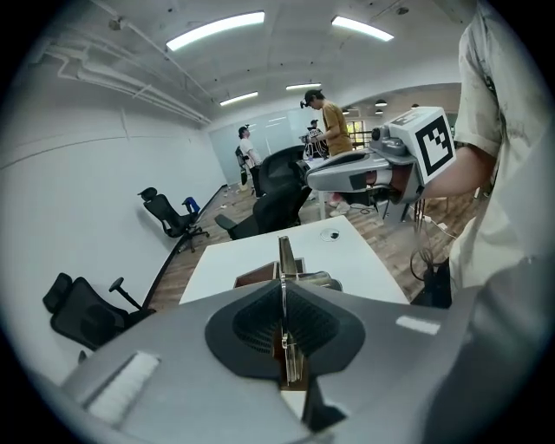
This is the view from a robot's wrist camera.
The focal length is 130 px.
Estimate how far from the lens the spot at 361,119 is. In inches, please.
347.0
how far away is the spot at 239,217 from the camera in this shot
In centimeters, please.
538.1
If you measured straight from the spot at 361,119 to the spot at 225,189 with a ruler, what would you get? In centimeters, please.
1314.6
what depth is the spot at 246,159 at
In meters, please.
5.643
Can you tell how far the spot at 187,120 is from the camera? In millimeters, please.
6777
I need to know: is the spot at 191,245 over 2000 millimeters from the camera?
yep
